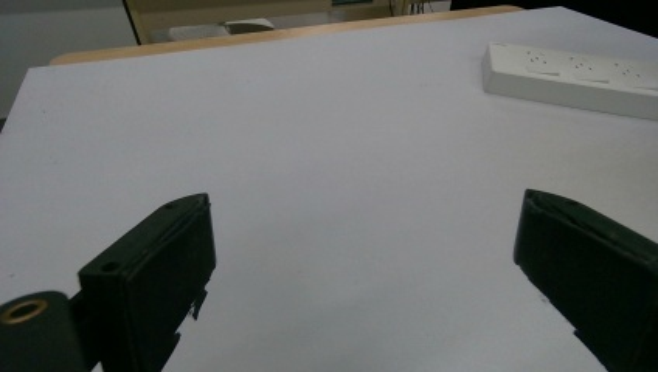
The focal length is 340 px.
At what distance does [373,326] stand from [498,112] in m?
0.253

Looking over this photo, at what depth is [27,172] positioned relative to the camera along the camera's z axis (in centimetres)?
23.9

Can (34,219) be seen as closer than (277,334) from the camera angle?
No

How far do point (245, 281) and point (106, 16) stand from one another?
1420 mm

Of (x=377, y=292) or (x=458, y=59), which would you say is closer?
(x=377, y=292)

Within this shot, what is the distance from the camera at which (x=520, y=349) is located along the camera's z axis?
158 millimetres

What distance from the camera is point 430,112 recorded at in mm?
316

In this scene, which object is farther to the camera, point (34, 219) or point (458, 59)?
point (458, 59)

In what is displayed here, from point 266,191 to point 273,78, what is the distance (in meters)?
0.174

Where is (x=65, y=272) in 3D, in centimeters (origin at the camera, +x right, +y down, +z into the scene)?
(-14.3, 4.7, 18.2)

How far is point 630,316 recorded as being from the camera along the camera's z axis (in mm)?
62

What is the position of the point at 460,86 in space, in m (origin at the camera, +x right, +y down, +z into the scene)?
(0.140, -0.108, 0.359)

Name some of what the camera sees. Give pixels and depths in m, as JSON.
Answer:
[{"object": "strip", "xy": [570, 76], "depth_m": 0.329}]

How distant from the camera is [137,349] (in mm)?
60

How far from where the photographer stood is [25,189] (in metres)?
0.227

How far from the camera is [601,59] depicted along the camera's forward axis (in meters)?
0.365

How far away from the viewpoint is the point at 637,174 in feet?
0.846

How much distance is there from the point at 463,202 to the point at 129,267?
0.699ft
